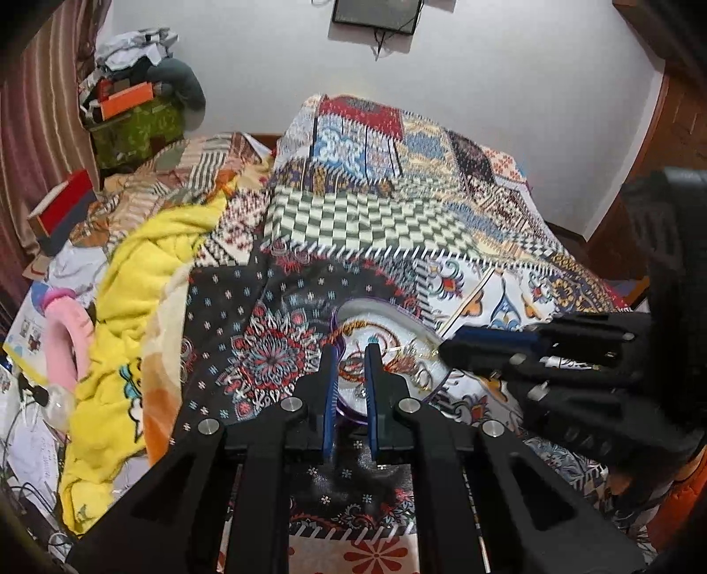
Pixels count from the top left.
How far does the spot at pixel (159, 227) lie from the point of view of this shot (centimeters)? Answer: 31.2 centimeters.
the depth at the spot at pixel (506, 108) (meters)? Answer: Looks like 1.141 meters.
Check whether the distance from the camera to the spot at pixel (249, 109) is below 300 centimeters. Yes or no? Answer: yes
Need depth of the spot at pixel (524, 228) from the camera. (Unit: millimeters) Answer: Somewhere near 571 millimeters.
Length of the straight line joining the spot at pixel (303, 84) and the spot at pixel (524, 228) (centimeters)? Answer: About 127.8 centimeters apart.
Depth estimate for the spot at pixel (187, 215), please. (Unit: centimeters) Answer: Somewhere near 34.2 centimeters.
